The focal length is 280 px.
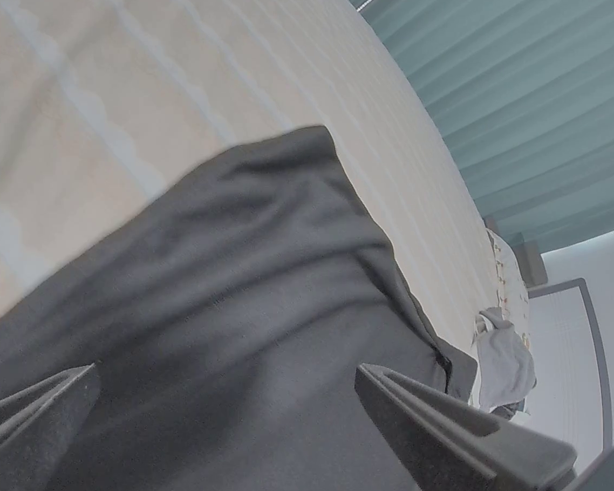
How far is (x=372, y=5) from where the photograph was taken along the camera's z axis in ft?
3.753

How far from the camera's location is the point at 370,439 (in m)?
0.221

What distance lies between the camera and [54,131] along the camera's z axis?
3.71 inches

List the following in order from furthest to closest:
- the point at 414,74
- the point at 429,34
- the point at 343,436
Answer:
the point at 414,74 > the point at 429,34 > the point at 343,436

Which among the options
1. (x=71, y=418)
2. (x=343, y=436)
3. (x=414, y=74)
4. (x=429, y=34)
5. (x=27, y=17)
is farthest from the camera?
(x=414, y=74)

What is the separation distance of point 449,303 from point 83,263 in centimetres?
52.9

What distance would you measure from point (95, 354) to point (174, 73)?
0.609 ft

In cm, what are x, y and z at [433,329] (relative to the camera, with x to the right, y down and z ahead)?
(16.8, 10.7, 35.9)

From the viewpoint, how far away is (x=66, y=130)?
0.327 ft

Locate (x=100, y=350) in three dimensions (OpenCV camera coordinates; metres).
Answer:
(-0.082, 0.046, 0.090)

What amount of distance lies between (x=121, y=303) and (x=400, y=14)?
163.8cm

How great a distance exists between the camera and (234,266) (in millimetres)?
148

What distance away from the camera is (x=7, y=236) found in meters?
0.072

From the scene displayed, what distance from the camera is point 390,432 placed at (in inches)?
2.90

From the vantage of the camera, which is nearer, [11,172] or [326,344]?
[11,172]

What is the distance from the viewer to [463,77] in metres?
1.227

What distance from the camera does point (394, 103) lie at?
2.019 ft

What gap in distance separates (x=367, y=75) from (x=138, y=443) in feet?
2.144

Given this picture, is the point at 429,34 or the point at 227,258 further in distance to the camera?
the point at 429,34

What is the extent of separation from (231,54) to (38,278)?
9.34 inches

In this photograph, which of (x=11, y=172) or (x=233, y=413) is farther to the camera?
(x=233, y=413)

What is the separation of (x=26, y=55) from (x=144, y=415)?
20.4 cm

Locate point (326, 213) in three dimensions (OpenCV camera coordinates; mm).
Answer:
(15, -24, 218)
